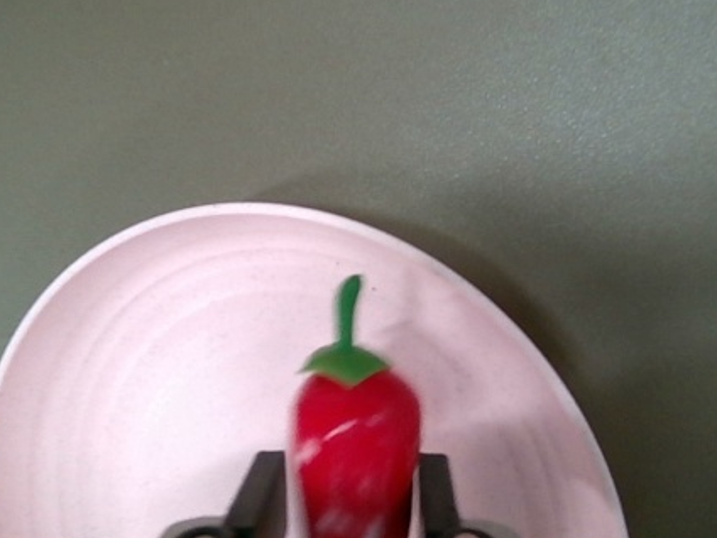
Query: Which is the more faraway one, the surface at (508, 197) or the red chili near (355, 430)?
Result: The surface at (508, 197).
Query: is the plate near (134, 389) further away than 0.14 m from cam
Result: Yes.
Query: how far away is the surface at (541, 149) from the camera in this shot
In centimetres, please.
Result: Approximately 17.1 cm.
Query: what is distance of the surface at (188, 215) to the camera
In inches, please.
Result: Approximately 7.3 in.
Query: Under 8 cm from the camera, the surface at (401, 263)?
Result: No.
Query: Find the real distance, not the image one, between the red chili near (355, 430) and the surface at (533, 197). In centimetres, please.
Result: Approximately 7.8 cm.
